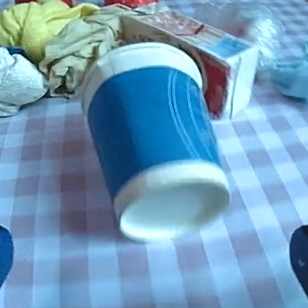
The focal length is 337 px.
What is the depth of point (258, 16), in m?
0.257
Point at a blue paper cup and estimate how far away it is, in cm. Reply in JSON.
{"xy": [156, 132], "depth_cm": 14.2}
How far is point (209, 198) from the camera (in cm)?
14.5
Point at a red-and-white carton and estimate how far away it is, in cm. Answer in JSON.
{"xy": [209, 58], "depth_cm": 20.8}
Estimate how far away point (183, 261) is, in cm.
15.4
